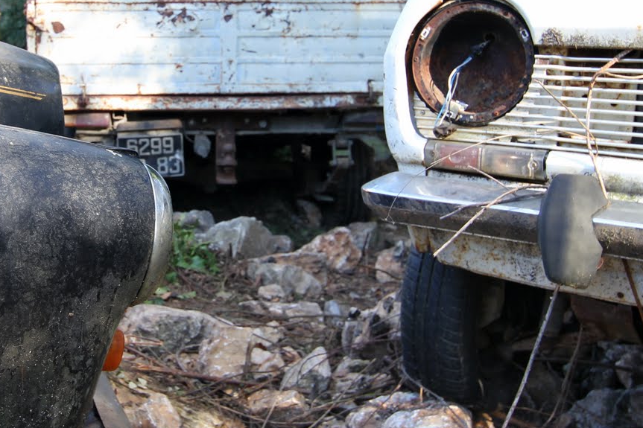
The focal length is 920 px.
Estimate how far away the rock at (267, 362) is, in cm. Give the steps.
Edges: (248, 362), (285, 362)
Actual size: about 14.2 cm
Size in pixels = 285 - 248 = 37 px
Depth = focal length * actual size / size in pixels = 920 * 14.2 / 37 = 353.1 cm
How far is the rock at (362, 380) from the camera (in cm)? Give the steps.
Edges: (331, 377), (393, 377)
Actual size: about 22.0 cm
Size in pixels = 393 - 331 = 62 px
Depth = focal length * actual size / size in pixels = 920 * 22.0 / 62 = 326.5 cm
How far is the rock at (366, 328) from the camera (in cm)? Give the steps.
Edges: (341, 345), (399, 314)
Actual size: about 25.8 cm
Size in pixels = sqrt((399 - 341)^2 + (345 - 314)^2) = 66 px
Depth = focal length * actual size / size in pixels = 920 * 25.8 / 66 = 359.6 cm
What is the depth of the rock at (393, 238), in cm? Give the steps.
Edges: (376, 239), (409, 239)
Actual size: about 21.2 cm
Size in pixels = 409 - 376 = 33 px
Depth = focal length * actual size / size in pixels = 920 * 21.2 / 33 = 591.0 cm
